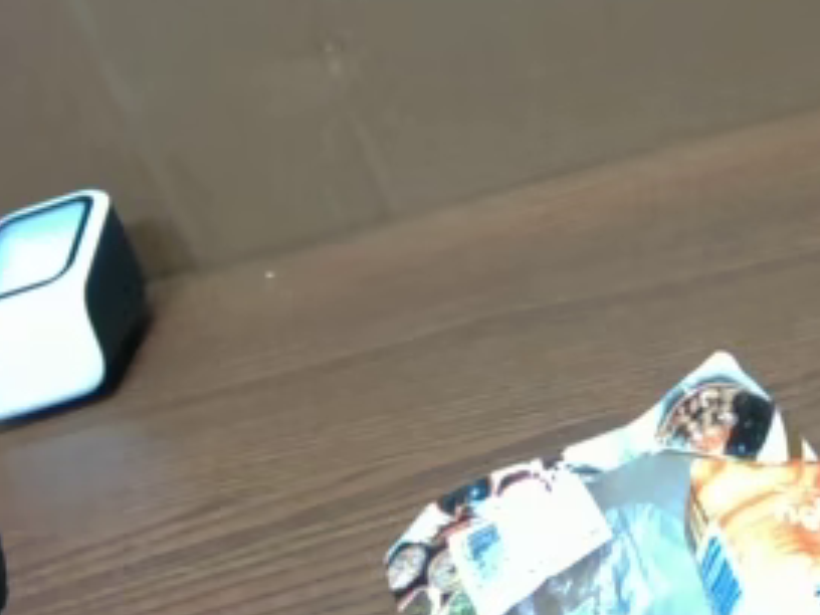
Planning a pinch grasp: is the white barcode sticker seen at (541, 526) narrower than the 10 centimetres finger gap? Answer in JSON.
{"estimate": true}
